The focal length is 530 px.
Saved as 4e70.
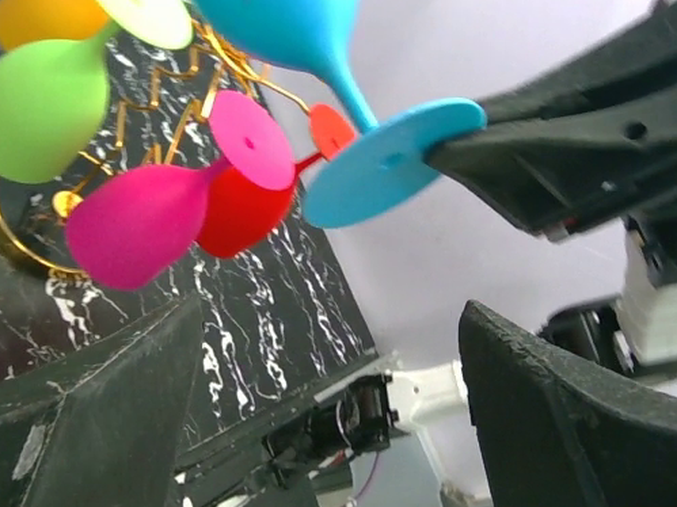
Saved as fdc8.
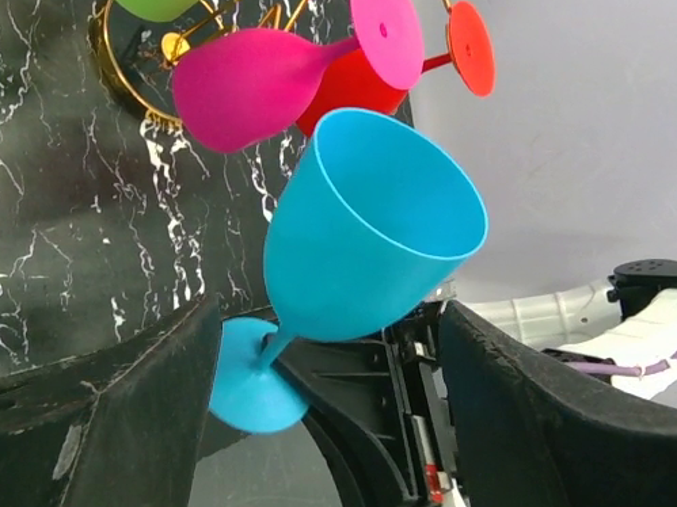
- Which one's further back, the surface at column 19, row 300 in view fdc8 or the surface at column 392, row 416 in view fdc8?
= surface at column 19, row 300 in view fdc8
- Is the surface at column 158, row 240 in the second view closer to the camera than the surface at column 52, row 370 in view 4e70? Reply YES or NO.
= NO.
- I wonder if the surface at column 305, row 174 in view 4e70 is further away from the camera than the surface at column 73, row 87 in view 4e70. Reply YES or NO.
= YES.
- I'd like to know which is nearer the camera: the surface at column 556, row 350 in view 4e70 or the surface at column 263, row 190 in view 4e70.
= surface at column 556, row 350 in view 4e70
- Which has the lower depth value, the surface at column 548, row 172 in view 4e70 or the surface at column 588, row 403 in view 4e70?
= surface at column 588, row 403 in view 4e70
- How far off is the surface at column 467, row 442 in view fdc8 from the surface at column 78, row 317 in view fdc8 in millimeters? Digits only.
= 426
